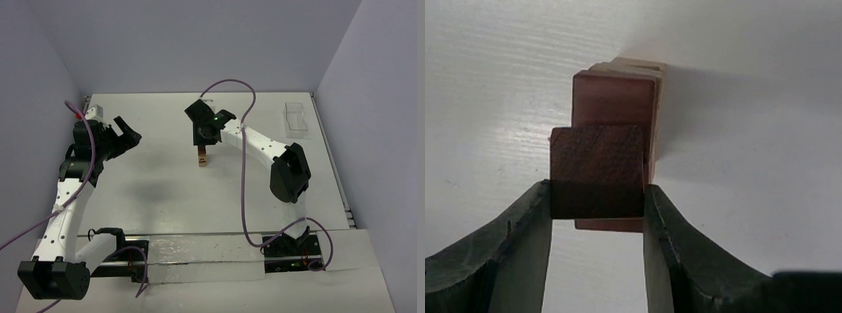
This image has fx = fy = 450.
The tower at (616, 96) is how far from the camera? Use a full sentence.

The distance from the camera to the tower at (616, 96) is 6.3 inches.

How far is pixel (596, 129) from where the picture was taken? Use a full sentence.

Looking through the camera, pixel (596, 129) is about 5.9 inches away.

How far is pixel (660, 229) from me, looking through this camera? Use a full sentence.

The range from the camera to pixel (660, 229) is 4.1 inches.

How far does the camera sit from pixel (748, 100)? Use a full sentence.

Along the camera's viewing axis, pixel (748, 100) is 10.2 inches out.

Which of the two, pixel (435, 0) or pixel (565, 292), is further from the camera? Use a full sentence.

For pixel (435, 0) versus pixel (565, 292), the deeper object is pixel (565, 292).

distance from camera to pixel (501, 51)? Use a full sentence.

The depth at pixel (501, 51) is 10.4 inches.

Estimate the camera's range to pixel (486, 147). Use a full sentence.

Seen from the camera, pixel (486, 147) lies at a depth of 11.2 inches.

Please estimate how far pixel (596, 129) lies from the tower at (616, 96). Use a full sentence.

A straight line from pixel (596, 129) to the tower at (616, 96) would be 0.7 inches long.

